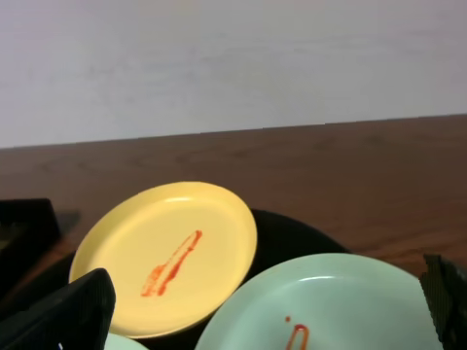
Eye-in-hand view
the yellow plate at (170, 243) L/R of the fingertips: left
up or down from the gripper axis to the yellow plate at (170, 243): down
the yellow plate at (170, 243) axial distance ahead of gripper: 20.3 centimeters
